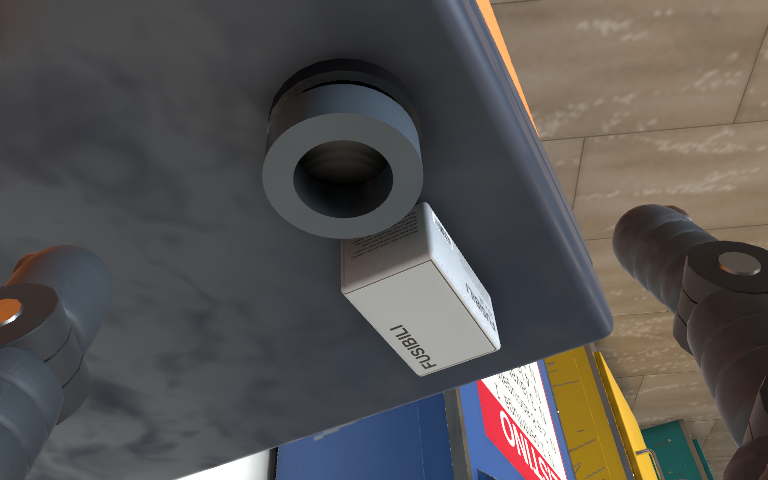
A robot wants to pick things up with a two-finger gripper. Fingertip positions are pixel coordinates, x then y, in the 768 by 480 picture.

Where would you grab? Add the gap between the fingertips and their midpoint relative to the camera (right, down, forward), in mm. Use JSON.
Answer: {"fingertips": [[231, 139], [454, 141]], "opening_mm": 70, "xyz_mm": [-12, -31, 206]}

